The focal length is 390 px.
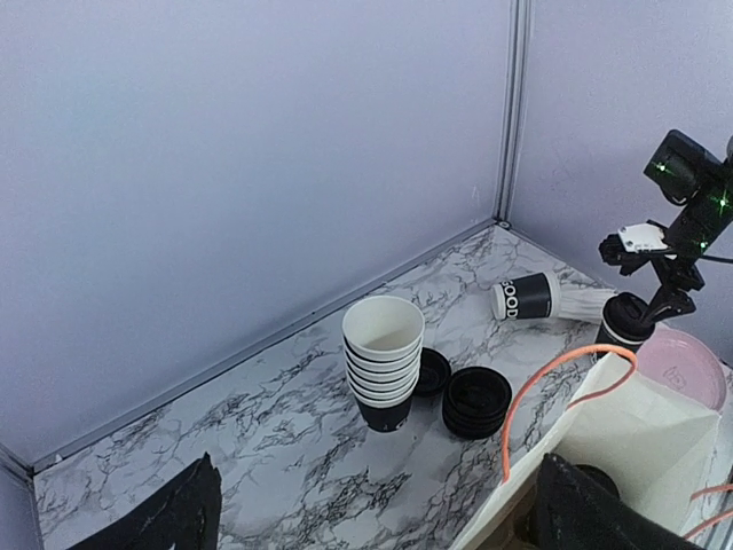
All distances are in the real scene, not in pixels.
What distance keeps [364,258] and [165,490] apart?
67.0 centimetres

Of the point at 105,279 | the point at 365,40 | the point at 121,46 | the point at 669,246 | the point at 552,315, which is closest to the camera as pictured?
the point at 121,46

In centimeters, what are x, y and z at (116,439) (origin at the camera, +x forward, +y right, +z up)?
(49.9, -41.9, -25.4)

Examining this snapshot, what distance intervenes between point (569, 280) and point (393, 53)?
55.2 centimetres

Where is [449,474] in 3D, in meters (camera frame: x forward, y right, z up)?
(0.457, 0.099, -0.250)

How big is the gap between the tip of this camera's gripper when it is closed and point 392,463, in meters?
0.426

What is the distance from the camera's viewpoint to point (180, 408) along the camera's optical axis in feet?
1.802

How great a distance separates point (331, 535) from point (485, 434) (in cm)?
23.6

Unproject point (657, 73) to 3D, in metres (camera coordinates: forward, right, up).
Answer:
(0.492, 0.508, 0.373)

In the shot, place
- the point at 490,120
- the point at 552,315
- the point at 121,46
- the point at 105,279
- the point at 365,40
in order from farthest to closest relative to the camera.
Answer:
1. the point at 490,120
2. the point at 552,315
3. the point at 365,40
4. the point at 105,279
5. the point at 121,46

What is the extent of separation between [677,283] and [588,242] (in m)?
0.431

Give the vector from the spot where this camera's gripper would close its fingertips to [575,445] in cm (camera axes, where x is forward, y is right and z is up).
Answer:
(24.4, 20.7, -11.4)

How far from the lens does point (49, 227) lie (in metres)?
0.358

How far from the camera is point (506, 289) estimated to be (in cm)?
62.4

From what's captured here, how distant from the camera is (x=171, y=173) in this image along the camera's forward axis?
0.437m

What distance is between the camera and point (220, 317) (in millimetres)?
591

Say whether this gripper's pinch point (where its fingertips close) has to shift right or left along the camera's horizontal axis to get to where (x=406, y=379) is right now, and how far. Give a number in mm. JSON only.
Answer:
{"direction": "right", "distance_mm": 35}

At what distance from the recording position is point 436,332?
0.651 meters

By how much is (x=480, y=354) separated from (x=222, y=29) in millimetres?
602

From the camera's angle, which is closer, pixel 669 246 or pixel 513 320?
pixel 669 246

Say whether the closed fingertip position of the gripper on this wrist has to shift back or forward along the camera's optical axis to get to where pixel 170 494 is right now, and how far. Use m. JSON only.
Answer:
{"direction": "back", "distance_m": 0.022}

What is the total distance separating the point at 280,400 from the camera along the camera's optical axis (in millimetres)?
562

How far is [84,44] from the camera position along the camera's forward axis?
0.288m

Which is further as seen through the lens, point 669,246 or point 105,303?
point 105,303

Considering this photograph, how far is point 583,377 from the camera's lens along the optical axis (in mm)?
548

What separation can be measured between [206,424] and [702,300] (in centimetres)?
93.5

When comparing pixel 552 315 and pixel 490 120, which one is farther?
pixel 490 120
